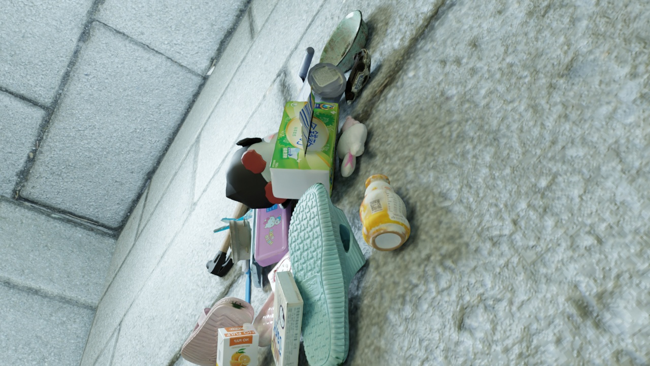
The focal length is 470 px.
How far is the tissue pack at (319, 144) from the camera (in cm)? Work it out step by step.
Endpoints: (305, 102), (295, 199)
Physical size ≈ 17.2 cm
Apparent size = √((305 − 295)² + (199 − 102)²) = 98 px
Distance from the camera = focal length × physical size ÷ apparent size = 470 × 17.2 ÷ 98 = 82.5 cm
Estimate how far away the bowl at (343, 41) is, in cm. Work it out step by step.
Endpoints: (359, 10), (327, 63)
Physical size ≈ 13.6 cm
Apparent size = √((359 − 327)² + (63 − 10)²) = 62 px
Distance from the camera = focal length × physical size ÷ apparent size = 470 × 13.6 ÷ 62 = 103.1 cm
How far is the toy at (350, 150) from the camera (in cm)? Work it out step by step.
Endpoints: (357, 120), (343, 176)
Physical size ≈ 10.1 cm
Apparent size = √((357 − 343)² + (176 − 120)²) = 58 px
Distance from the camera = focal length × physical size ÷ apparent size = 470 × 10.1 ÷ 58 = 81.8 cm
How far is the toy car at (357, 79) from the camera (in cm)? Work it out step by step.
Endpoints: (367, 50), (348, 104)
Physical size ≈ 11.2 cm
Apparent size = √((367 − 348)² + (104 − 50)²) = 57 px
Distance from the camera = focal length × physical size ÷ apparent size = 470 × 11.2 ÷ 57 = 92.4 cm
